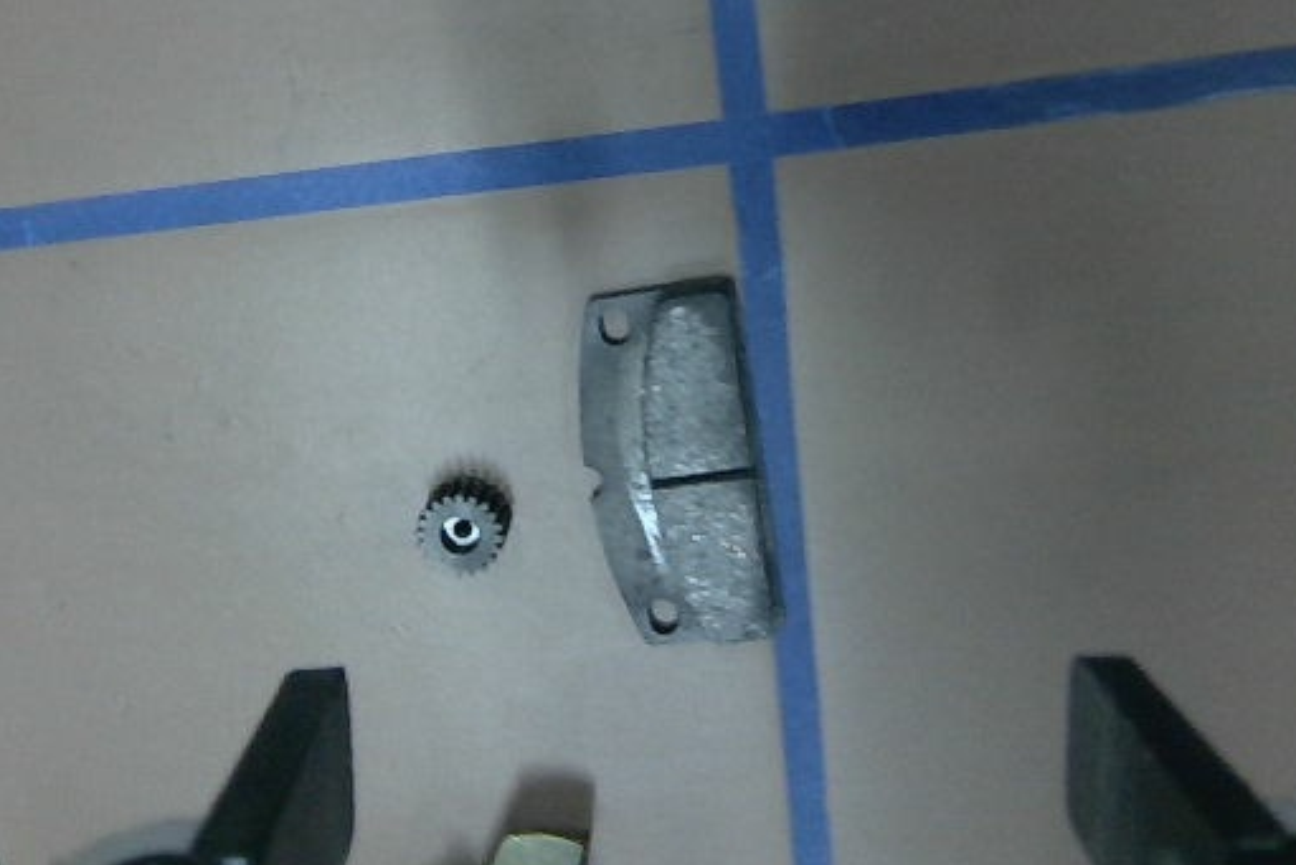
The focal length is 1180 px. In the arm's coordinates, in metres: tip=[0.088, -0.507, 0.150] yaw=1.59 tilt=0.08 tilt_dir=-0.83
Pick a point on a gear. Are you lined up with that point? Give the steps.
Gear: pixel (465, 521)
Going straight down, the gripper lands at: (696, 435)
Error right in the image: about -0.056 m
Error up in the image: about -0.024 m
Image right, in the arm's axes = (cos(yaw), sin(yaw)) = (cos(1.59), sin(1.59)) = (-0.019, 1.000)
Image up, in the arm's axes = (-sin(yaw), cos(yaw)) = (-1.000, -0.019)
Move = error right * image right + error up * image up = -0.056 * (-0.019, 1.000) + (-0.024) * (-1.000, -0.019) = (0.025, -0.056) m
Target = tip + move = (0.088, -0.507) + (0.025, -0.056) = (0.113, -0.563) m
Length of the move = sqrt(0.025^2 + (-0.056)^2) = 0.061 m
Lined up (within 0.02 m)? 0.061 >= 0.02, so no
